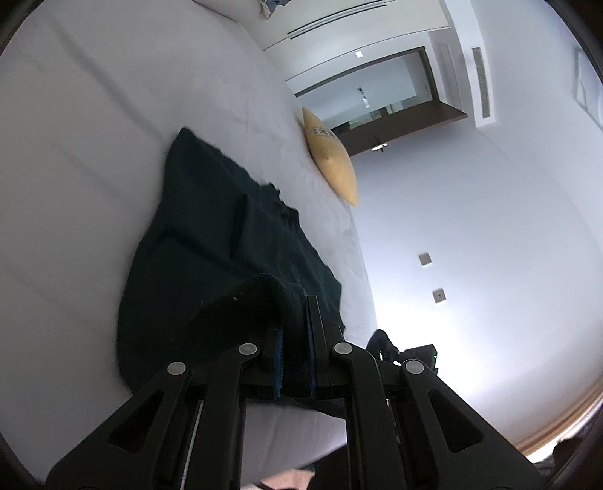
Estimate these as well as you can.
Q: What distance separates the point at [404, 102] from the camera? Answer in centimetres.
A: 322.0 centimetres.
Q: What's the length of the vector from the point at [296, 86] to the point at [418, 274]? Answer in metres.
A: 2.221 metres.
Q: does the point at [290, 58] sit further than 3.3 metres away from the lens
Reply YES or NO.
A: NO.
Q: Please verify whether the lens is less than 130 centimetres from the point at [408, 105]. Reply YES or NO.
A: NO.
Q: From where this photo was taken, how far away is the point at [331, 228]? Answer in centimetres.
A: 80.0 centimetres.
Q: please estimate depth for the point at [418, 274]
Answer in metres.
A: 1.602 metres.
